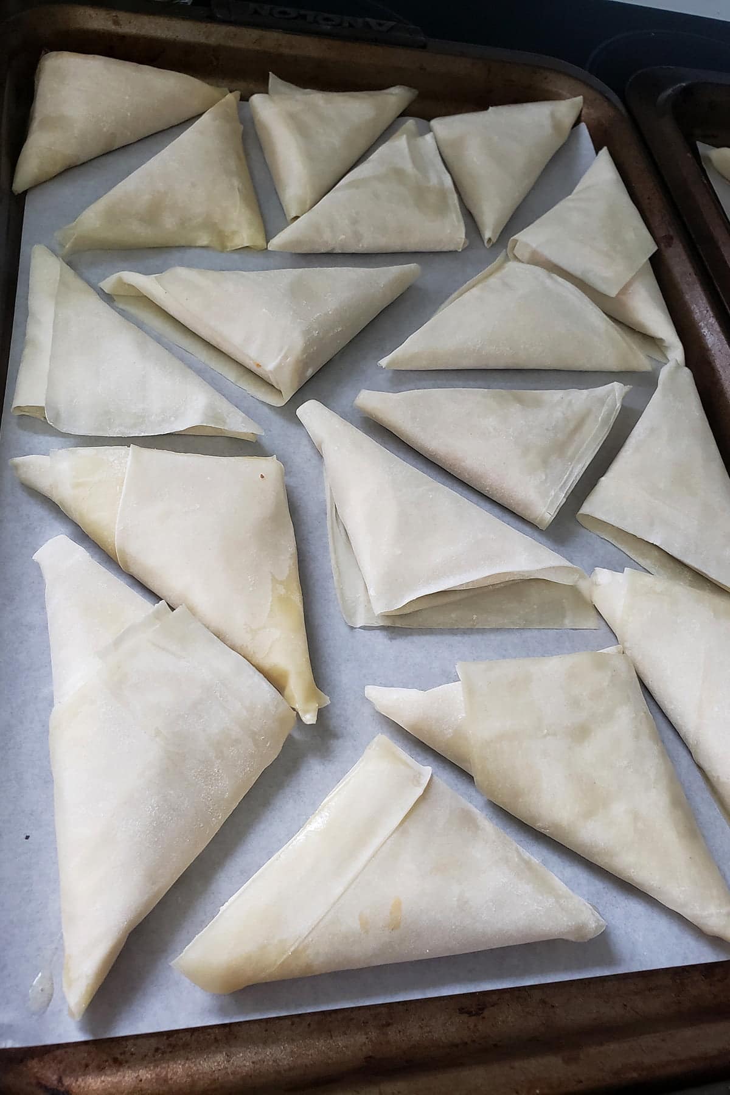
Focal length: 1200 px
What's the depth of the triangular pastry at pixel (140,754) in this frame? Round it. 33cm.
